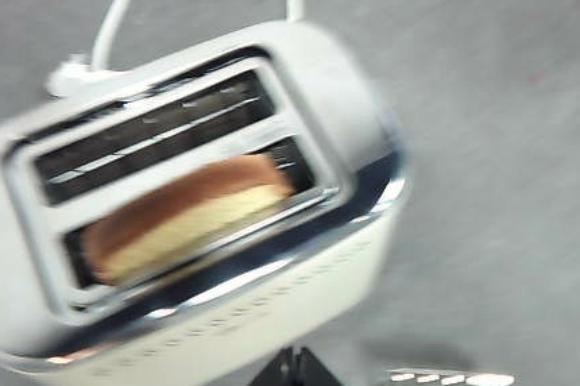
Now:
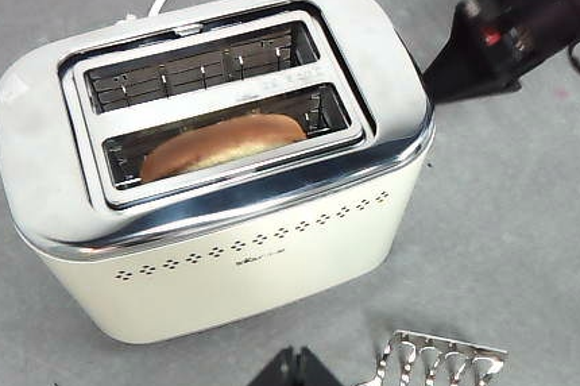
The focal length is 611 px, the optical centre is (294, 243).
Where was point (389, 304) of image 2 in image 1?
[381, 330]
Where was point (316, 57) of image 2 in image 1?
[274, 109]
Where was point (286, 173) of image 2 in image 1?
[258, 245]
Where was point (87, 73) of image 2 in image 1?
[33, 160]
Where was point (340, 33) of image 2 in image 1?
[297, 79]
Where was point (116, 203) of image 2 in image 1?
[80, 304]
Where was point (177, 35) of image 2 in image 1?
[127, 103]
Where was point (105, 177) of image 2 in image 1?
[65, 277]
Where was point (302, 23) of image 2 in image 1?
[256, 72]
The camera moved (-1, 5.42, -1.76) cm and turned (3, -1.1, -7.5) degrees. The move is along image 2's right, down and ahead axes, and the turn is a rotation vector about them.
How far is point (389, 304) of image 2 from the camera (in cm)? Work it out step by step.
Same point in image 1: (381, 330)
Lens distortion: small
With the camera's turn undone = (381, 330) rotated by (-3, 1.1, 7.5) degrees = (379, 375)
Disparity in y = 375 − 304 = 71 px
Pixels from centre = 375 − 243 = 132 px
Depth = (focal length × move down − pixels from centre × move ahead) / disparity = (611 × 5.42 − 132 × (-1.76)) / 71 = (3311.62 − (-232.32)) / 71 = 3543.94 / 71 = 49.9 cm
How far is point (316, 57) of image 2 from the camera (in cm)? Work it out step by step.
Same point in image 1: (274, 109)
Lens distortion: small
With the camera's turn undone = (274, 109) rotated by (-3, 1.1, 7.5) degrees = (301, 141)
Disparity in y = 141 − 57 = 84 px
Pixels from centre = 141 − 243 = -102 px
Depth = (focal length × move down − pixels from centre × move ahead) / disparity = (611 × 5.42 − (-102) × (-1.76)) / 84 = (3311.62 − 179.52) / 84 = 3132.1 / 84 = 37.3 cm
